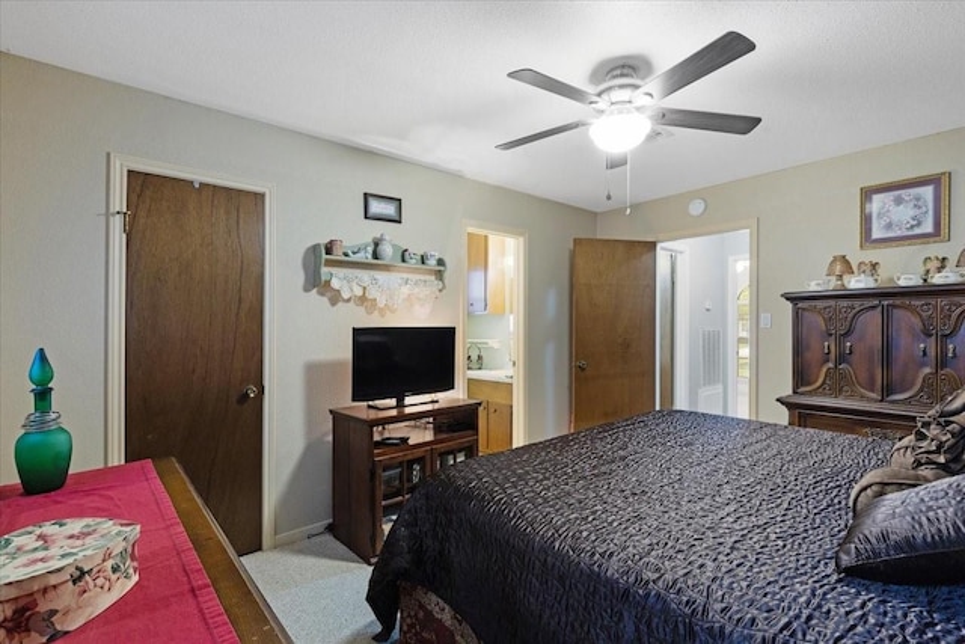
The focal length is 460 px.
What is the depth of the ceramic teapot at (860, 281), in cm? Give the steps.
Opposite edges: (845, 282), (877, 281)
True size ≈ 20.3 cm
Apparent size = √((877 - 845)² + (282 - 281)²) = 32 px
Distance from the camera = focal length × true size / apparent size = 460 × 20.3 / 32 = 291.8 cm
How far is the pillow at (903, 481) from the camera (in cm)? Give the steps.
Opposite edges: (851, 516), (950, 474)
True size ≈ 26.1 cm
Apparent size = √((950 - 851)² + (516 - 474)²) = 108 px
Distance from the camera = focal length × true size / apparent size = 460 × 26.1 / 108 = 111.2 cm
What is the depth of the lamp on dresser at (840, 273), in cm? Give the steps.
Opposite edges: (839, 254), (839, 288)
True size ≈ 22.3 cm
Apparent size = 288 - 254 = 34 px
Distance from the camera = focal length × true size / apparent size = 460 × 22.3 / 34 = 301.7 cm
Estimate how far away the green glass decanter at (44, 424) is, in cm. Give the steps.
Opposite edges: (43, 348), (43, 493)
True size ≈ 38.4 cm
Apparent size = 493 - 348 = 145 px
Distance from the camera = focal length × true size / apparent size = 460 × 38.4 / 145 = 121.8 cm
